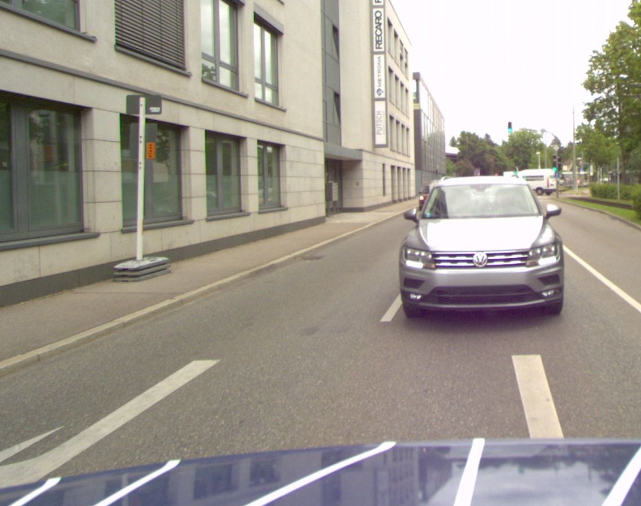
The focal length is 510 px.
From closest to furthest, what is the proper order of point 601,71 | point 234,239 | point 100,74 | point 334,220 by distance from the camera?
point 100,74, point 234,239, point 334,220, point 601,71

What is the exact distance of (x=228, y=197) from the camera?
13.9 metres

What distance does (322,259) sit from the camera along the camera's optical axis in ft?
41.4

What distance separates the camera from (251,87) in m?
14.5

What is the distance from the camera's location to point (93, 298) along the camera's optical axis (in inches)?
362

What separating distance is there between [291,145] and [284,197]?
5.63 feet

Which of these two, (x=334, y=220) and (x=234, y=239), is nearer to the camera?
(x=234, y=239)

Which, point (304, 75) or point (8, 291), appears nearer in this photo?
point (8, 291)

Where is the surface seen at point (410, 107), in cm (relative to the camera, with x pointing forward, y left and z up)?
(4396, -799, 1281)

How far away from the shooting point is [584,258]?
9.89 metres

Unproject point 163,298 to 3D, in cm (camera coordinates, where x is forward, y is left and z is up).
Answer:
(890, 214, -62)

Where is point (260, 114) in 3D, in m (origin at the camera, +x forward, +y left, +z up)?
(15.11, 1.50, 3.90)

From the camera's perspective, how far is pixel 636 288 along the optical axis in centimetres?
695

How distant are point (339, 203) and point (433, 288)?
2166 cm

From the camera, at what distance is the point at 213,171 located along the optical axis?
13283 millimetres

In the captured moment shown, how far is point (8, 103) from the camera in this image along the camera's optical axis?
8019 millimetres

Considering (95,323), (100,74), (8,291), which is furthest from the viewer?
(100,74)

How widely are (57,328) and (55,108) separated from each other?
3.28 metres

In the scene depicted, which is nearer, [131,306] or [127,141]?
[131,306]

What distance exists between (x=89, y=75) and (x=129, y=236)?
2.79m

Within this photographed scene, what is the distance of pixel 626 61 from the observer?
2697cm

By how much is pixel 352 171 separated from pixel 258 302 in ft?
64.1

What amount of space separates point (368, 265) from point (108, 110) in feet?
17.6
